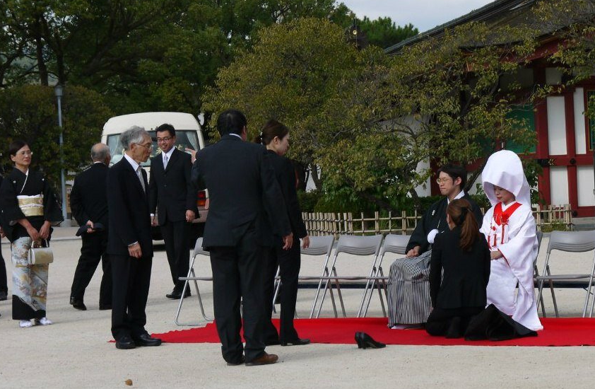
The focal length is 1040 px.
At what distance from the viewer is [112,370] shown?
23.7 ft

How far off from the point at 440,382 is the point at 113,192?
323 cm

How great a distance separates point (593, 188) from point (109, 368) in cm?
1784

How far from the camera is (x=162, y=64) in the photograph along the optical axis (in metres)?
38.0

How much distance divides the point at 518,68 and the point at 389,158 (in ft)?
13.2

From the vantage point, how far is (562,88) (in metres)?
21.9

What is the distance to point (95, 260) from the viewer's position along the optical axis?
11426mm

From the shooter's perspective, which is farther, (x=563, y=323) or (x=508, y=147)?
(x=508, y=147)

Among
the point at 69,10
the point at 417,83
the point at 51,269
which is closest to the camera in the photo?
the point at 51,269

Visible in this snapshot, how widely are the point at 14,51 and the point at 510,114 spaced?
71.0 ft

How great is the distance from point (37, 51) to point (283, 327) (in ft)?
101

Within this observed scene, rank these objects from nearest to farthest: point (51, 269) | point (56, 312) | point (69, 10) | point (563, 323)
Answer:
point (563, 323) < point (56, 312) < point (51, 269) < point (69, 10)

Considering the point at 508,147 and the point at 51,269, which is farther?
the point at 508,147

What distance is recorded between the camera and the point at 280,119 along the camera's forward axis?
79.2ft

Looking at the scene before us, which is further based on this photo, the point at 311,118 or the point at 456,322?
the point at 311,118

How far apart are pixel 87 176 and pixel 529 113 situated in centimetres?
1397

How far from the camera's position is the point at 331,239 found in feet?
33.3

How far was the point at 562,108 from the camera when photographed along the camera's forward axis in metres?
23.0

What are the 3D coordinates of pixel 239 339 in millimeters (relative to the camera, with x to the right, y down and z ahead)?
(-403, 1005, 7222)

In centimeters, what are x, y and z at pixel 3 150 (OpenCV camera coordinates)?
(-924, -139, 3280)

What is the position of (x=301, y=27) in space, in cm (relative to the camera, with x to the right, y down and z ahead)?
(9, -382, 2387)

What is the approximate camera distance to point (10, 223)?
10.1 metres

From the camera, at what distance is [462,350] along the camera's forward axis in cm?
744
